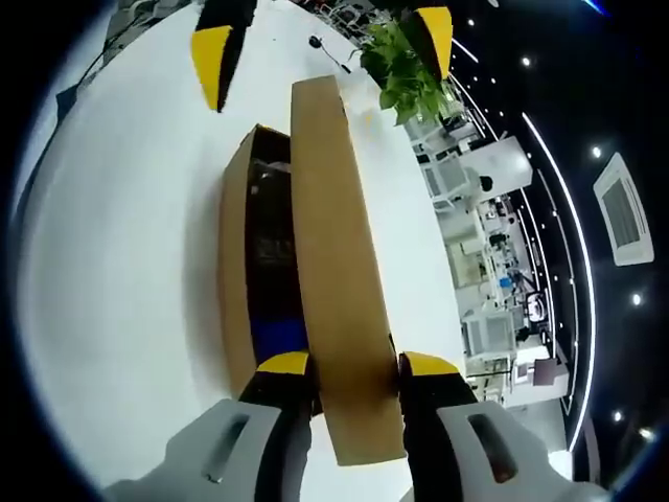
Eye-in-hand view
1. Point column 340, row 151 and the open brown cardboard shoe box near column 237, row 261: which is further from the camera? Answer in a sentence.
The more distant is the open brown cardboard shoe box near column 237, row 261.
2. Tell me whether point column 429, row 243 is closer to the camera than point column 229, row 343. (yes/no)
No.
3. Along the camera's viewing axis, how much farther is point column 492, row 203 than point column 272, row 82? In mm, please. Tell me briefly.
Around 3959mm deeper.
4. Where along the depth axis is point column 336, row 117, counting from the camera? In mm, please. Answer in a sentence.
It's about 136mm away.
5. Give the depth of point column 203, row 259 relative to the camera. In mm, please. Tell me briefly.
Close to 208mm.
